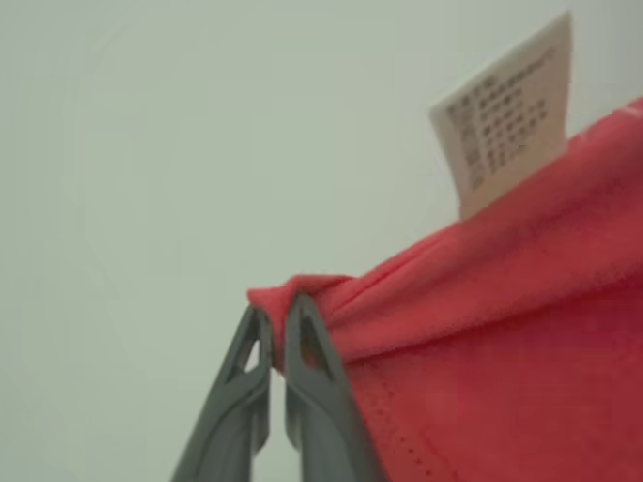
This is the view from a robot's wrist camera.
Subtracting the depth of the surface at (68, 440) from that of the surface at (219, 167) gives seventy-nine millimetres.
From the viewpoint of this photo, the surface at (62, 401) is three hundred sixty-six millimetres away.
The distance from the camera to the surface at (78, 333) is three hundred eighty-three millimetres.
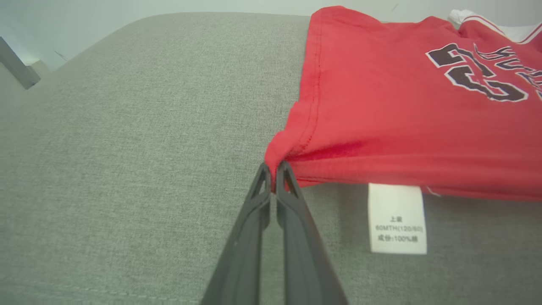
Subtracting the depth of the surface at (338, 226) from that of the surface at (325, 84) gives sixty-eight millimetres.
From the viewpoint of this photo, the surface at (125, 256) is one hundred twenty millimetres away.
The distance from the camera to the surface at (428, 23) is two hundred eighty millimetres.
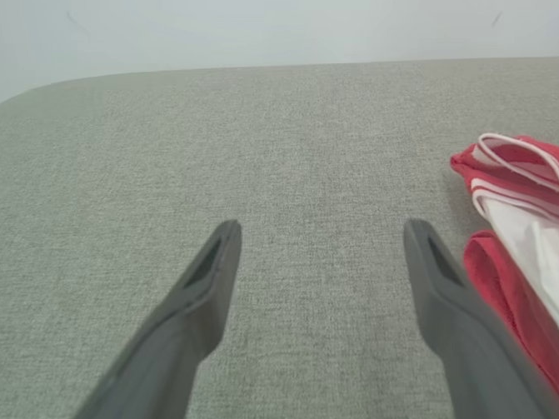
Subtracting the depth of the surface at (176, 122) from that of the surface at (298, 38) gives two hundred sixty-three millimetres.
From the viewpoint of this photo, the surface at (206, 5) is five hundred sixty-nine millimetres away.
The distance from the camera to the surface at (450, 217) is two hundred four millimetres.
